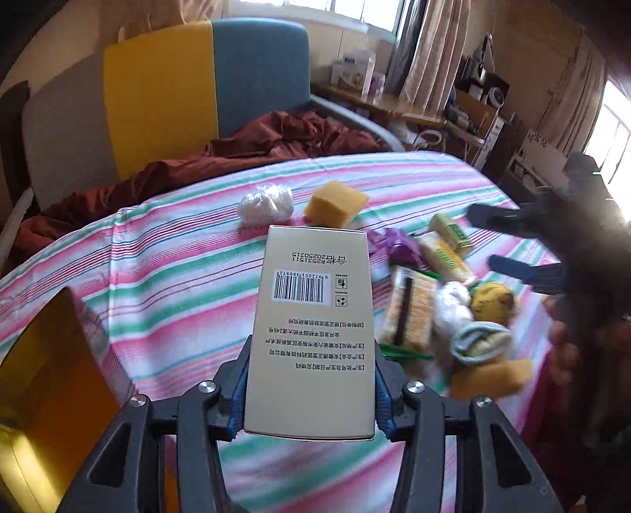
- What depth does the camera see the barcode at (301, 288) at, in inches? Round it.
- about 4 inches
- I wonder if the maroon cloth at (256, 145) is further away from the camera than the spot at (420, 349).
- yes
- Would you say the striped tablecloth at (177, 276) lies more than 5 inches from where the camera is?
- yes
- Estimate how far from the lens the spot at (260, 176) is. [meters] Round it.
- about 0.35 meters
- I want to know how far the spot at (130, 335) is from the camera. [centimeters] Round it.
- about 18 centimeters
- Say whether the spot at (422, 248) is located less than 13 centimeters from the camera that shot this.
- no
